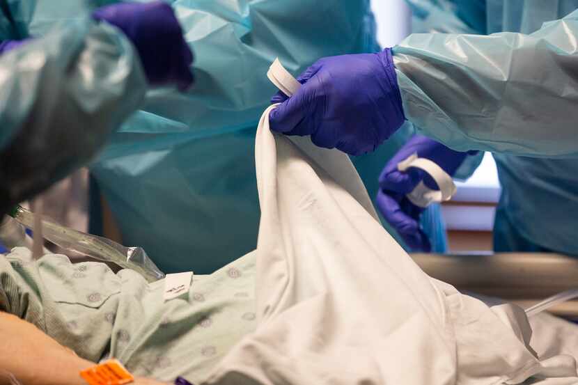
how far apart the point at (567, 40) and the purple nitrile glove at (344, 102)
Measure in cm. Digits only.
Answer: 22
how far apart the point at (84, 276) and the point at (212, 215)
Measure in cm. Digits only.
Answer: 32
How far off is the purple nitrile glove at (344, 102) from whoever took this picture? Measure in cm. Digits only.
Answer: 103
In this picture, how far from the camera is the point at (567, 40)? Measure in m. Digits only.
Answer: 1.02
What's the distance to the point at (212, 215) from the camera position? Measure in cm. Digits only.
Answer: 132
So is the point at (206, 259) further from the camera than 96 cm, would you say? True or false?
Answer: true
